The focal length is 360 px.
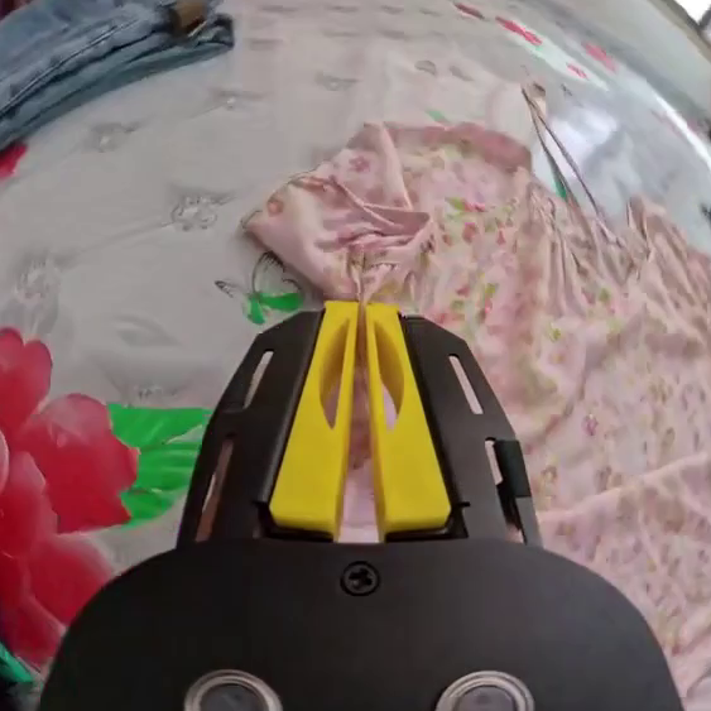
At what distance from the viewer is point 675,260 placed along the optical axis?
0.387 meters

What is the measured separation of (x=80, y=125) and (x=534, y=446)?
1.513ft

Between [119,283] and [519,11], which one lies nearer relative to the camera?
[119,283]

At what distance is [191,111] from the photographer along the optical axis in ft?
0.825

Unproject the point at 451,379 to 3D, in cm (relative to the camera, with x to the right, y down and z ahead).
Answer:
(2.5, 0.7, 9.1)

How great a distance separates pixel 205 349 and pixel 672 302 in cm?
52.8

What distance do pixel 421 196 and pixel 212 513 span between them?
28.8 centimetres

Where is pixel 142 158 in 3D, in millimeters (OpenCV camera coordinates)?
(-173, -150, 224)

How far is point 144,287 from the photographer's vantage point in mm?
196

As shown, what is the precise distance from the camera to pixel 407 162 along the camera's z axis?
29.4cm

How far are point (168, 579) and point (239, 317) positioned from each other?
0.572 ft

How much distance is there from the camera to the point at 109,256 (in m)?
0.194

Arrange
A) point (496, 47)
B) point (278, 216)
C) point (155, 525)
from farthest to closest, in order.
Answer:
point (496, 47) > point (278, 216) > point (155, 525)

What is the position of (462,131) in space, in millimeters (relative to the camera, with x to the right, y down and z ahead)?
(121, -248, 336)

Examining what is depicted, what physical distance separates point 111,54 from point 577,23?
6.083 ft

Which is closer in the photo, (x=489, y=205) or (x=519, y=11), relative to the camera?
(x=489, y=205)

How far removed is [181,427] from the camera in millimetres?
179

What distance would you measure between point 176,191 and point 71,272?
3.74 inches

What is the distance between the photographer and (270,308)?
8.47 inches

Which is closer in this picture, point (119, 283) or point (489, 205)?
point (119, 283)

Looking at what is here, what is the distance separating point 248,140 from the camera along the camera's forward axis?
0.837ft

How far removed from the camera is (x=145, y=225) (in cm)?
20.8

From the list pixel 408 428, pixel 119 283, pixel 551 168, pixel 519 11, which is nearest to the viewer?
pixel 408 428
